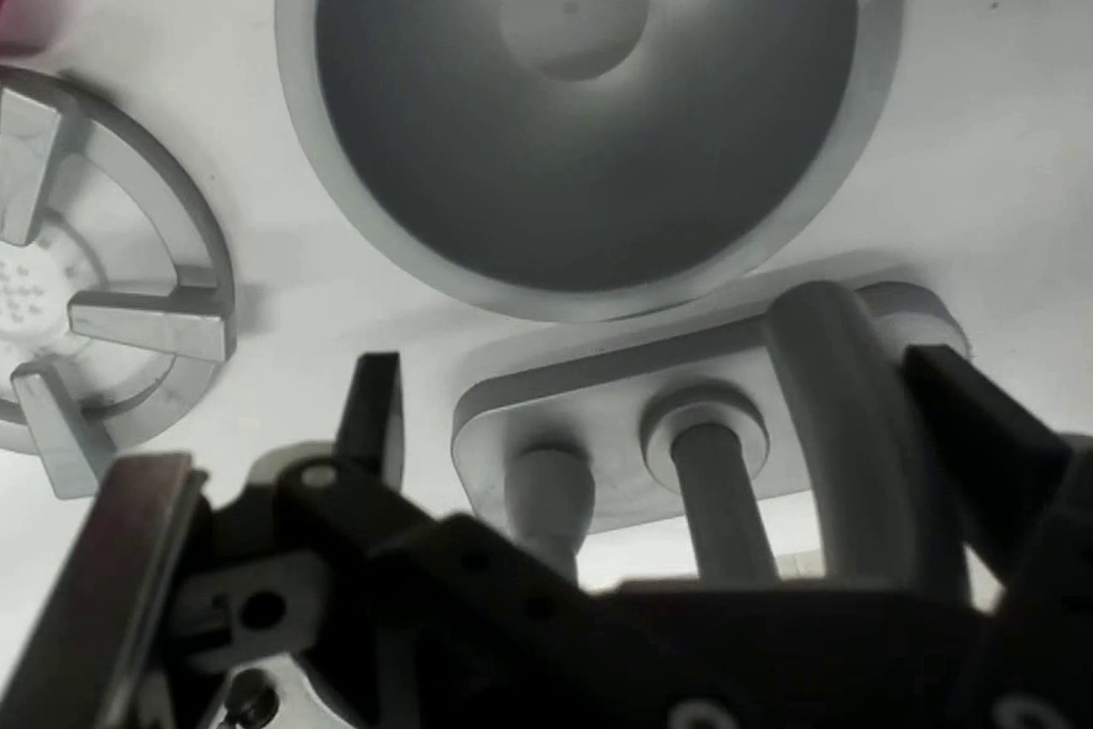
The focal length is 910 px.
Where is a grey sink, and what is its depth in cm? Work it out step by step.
Location: (588, 204)
Edge pixels: (282, 83), (891, 83)
Size in pixels = 891 − 282 = 609 px
True size ≈ 16.0 cm
Distance from the camera = focal length × true size ÷ size in pixels = 910 × 16.0 ÷ 609 = 23.9 cm
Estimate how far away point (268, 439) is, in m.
0.307
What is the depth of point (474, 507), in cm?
29.5
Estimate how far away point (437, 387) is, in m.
0.293
